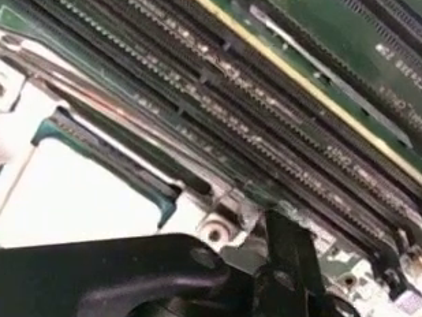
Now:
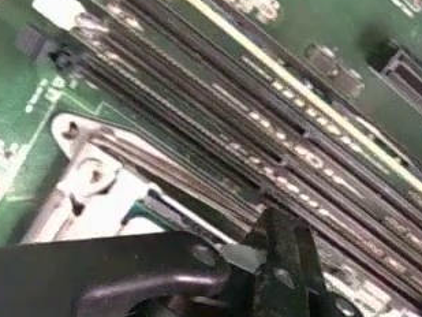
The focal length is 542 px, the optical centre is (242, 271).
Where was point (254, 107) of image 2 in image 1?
[170, 13]
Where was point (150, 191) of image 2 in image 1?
[59, 109]
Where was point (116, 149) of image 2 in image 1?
[20, 61]
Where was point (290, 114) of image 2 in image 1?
[210, 22]
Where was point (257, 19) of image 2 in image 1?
out of view
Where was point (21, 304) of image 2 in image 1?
on the gripper
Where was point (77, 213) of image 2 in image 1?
out of view
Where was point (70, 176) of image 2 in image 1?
out of view
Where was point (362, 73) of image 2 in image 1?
out of view
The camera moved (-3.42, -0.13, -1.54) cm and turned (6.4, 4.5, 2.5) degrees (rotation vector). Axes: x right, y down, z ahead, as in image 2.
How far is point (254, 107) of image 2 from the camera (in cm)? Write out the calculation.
Match in image 1: (170, 13)
Lens distortion: small
With the camera's turn undone = (170, 13) rotated by (-6.4, -4.5, -2.5) degrees = (121, 85)
Disparity in x = 121 - 254 = -133 px
Pixels from centre = 121 - 242 = -121 px
Depth = (focal length * move right - pixels from centre * move ahead) / disparity = (542 * (-3.42) - (-121) * (-1.54)) / (-133) = (-1853.64 - 186.34) / (-133) = -2039.98 / (-133) = 15.3 cm
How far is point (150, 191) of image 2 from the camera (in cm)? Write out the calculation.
Match in image 1: (59, 109)
Lens distortion: small
With the camera's turn undone = (59, 109) rotated by (-6.4, -4.5, -2.5) degrees = (10, 178)
Disparity in x = 10 - 150 = -140 px
Pixels from centre = 10 - 242 = -232 px
Depth = (focal length * move right - pixels from centre * move ahead) / disparity = (542 * (-3.42) - (-232) * (-1.54)) / (-140) = (-1853.64 - 357.28) / (-140) = -2210.92 / (-140) = 15.8 cm
